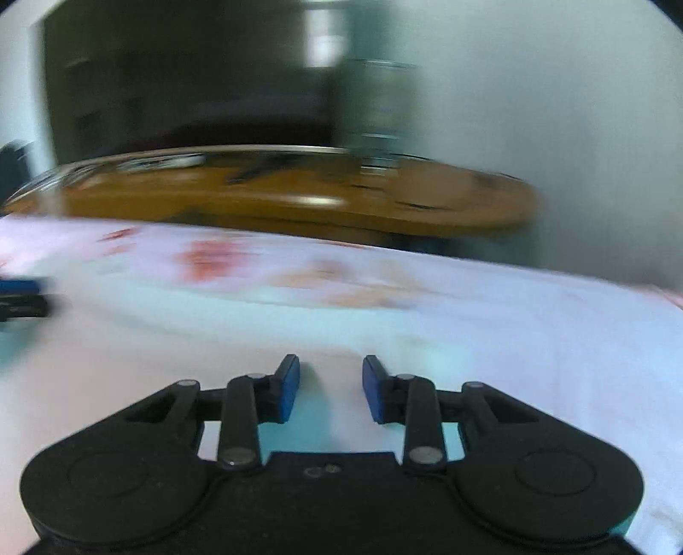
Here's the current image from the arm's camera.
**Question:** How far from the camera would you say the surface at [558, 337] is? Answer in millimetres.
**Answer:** 180

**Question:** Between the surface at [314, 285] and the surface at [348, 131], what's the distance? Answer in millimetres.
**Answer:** 541

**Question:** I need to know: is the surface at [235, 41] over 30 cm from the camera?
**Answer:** yep

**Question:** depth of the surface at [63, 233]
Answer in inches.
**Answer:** 11.9

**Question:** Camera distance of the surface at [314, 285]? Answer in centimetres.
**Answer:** 21.9

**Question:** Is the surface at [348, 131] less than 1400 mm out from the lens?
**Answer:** yep

